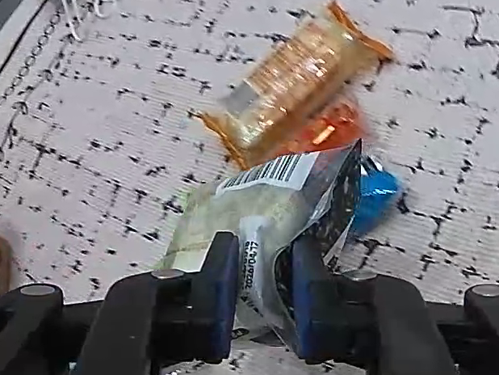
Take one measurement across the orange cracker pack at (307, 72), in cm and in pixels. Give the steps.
Real size ≈ 9.5 cm
Endpoints: (221, 142), (361, 30)
Apparent size = sqrt((361 - 221)^2 + (142 - 30)^2) = 179 px
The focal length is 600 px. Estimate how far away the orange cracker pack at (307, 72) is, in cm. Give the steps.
Distance = focal length * real size / apparent size = 600 * 9.5 / 179 = 31.8 cm
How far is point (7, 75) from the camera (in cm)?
48.3
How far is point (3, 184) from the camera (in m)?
0.412
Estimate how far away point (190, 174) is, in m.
0.340
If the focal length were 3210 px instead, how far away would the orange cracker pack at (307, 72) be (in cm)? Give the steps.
Distance = focal length * real size / apparent size = 3210 * 9.5 / 179 = 170.4 cm
